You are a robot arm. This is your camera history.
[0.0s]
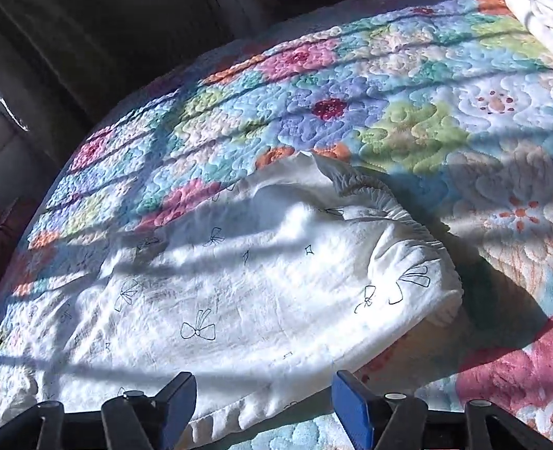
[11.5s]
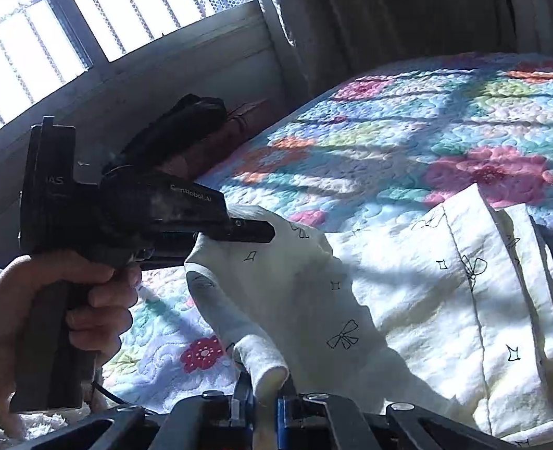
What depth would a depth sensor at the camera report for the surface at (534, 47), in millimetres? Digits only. 881
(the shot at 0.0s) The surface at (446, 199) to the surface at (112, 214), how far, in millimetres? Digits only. 508
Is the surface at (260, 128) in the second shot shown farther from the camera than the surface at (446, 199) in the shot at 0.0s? yes
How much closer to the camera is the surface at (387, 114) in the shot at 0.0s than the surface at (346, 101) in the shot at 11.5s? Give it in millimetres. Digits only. 419
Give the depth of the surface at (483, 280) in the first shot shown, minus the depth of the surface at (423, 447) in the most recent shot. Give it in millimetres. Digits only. 202
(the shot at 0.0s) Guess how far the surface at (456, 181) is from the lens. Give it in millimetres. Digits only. 333
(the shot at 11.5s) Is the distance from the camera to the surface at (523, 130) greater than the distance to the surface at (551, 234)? yes
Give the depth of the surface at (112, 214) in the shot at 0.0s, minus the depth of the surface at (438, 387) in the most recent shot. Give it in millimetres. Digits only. 417
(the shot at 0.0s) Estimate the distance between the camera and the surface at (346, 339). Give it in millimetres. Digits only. 272
